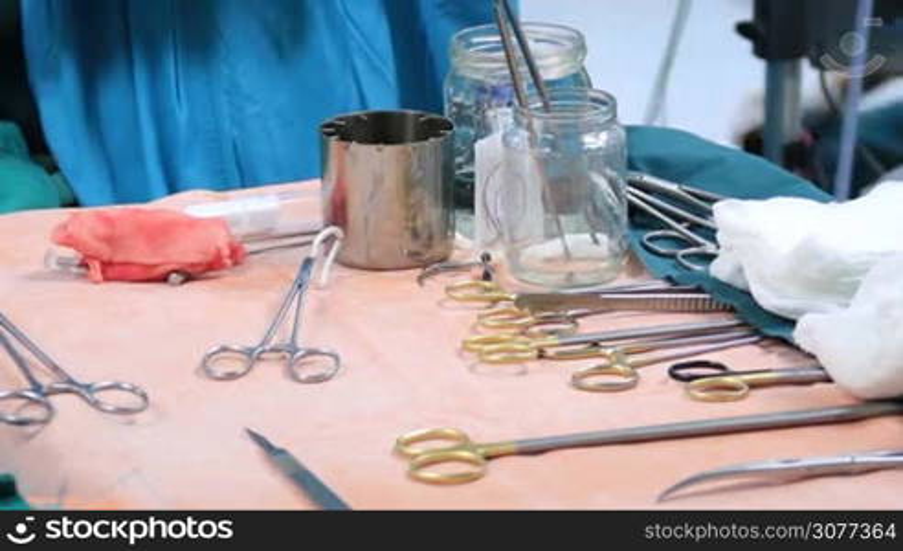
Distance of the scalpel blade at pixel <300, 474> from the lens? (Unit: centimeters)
It's about 97.0 cm away.
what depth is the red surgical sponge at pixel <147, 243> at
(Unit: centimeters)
Around 120.8 cm.
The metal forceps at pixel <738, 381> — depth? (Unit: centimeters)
It's roughly 105.2 cm from the lens.
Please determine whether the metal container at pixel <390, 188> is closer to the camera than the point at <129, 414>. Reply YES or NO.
NO.
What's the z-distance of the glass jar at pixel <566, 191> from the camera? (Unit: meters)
Maybe 1.205 m.
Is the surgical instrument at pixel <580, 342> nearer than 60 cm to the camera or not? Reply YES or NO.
NO.
